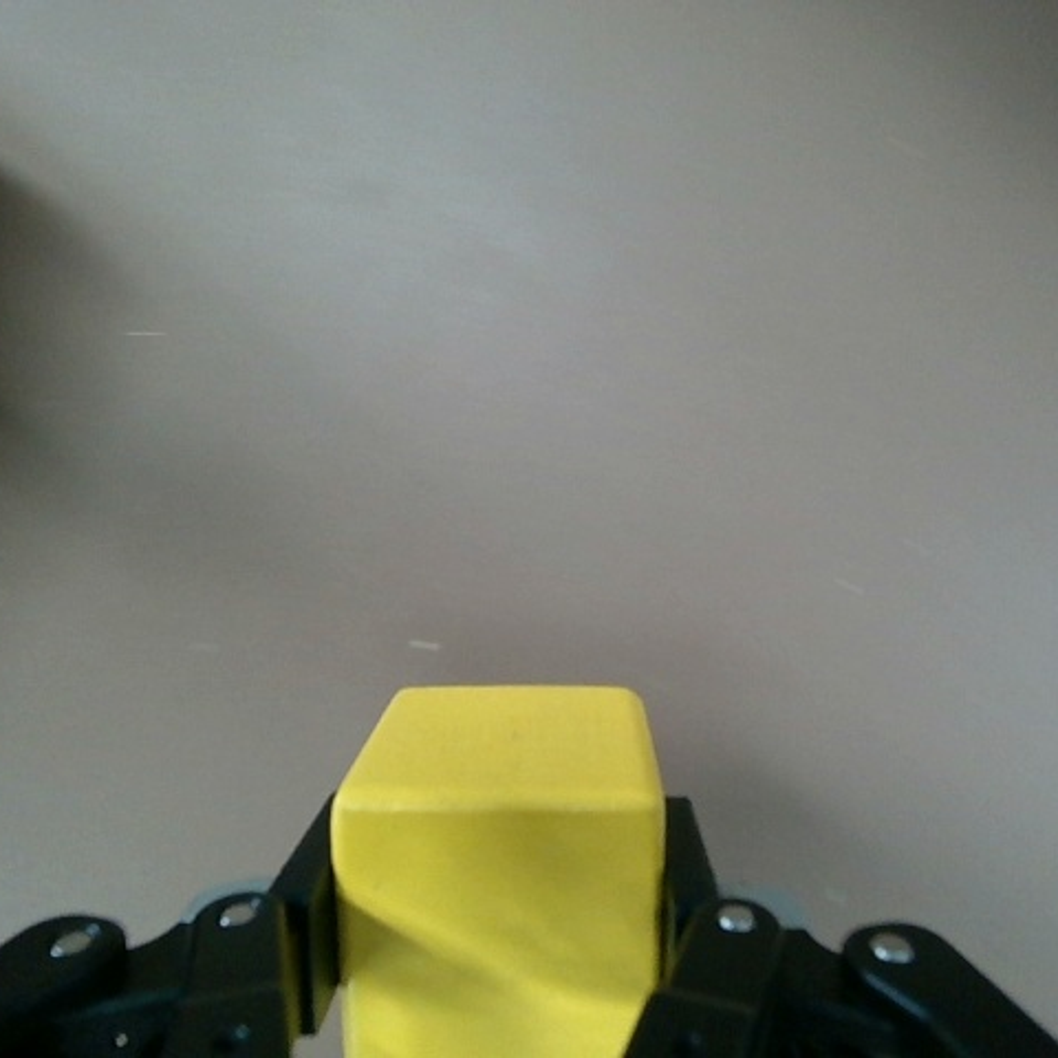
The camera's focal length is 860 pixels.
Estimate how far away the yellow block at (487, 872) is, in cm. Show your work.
Real span ~ 5.0 cm
Edges: (336, 872), (662, 872)
Span in pixels = 662 - 336 = 326 px
Depth = focal length * real span / span in pixels = 860 * 5.0 / 326 = 13.2 cm
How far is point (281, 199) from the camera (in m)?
0.366
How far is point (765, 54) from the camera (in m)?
0.350
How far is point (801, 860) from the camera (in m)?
0.388
